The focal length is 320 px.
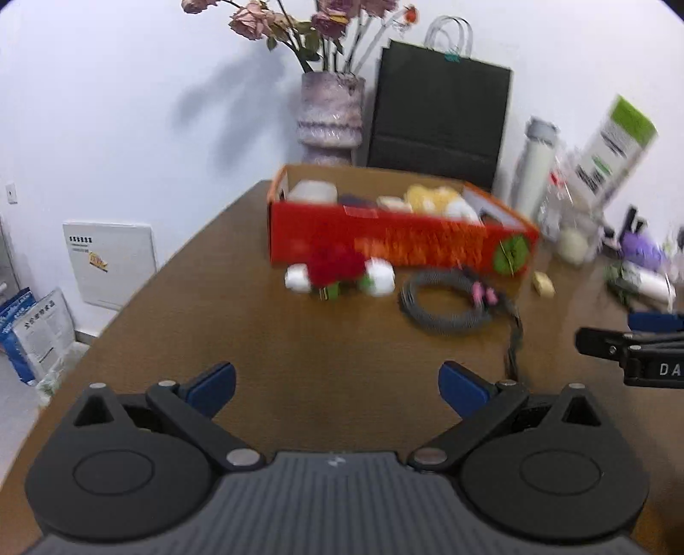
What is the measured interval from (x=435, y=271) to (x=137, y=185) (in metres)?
0.80

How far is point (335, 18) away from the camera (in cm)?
35.8

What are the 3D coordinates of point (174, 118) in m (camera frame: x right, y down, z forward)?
(-0.401, -0.409, 0.630)

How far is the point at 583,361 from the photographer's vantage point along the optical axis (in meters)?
0.24

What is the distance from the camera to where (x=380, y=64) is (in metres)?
0.49

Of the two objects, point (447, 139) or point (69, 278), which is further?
point (69, 278)

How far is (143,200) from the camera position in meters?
0.74

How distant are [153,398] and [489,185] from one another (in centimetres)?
64.1

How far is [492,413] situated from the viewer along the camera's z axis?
7.5cm

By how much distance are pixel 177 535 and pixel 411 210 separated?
0.48m

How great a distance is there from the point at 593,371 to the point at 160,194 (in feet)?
3.06

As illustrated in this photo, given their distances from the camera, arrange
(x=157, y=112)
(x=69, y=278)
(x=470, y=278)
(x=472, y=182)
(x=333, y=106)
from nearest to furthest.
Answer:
(x=470, y=278), (x=333, y=106), (x=472, y=182), (x=157, y=112), (x=69, y=278)

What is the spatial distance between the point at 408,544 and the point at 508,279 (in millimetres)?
392

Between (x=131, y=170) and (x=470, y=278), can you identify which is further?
(x=131, y=170)

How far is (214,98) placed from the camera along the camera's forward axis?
0.61 meters

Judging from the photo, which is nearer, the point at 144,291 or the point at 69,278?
the point at 144,291

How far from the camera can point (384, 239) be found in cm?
32.3

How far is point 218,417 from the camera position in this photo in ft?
0.55

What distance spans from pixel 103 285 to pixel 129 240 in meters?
0.25

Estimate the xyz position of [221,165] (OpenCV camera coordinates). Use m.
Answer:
(-0.278, -0.288, 0.690)

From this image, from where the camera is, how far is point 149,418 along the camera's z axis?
0.08 m

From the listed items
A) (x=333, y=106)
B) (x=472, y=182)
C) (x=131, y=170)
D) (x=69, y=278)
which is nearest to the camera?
(x=333, y=106)

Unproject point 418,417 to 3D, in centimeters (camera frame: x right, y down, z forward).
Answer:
(5.0, 8.3, 18.4)
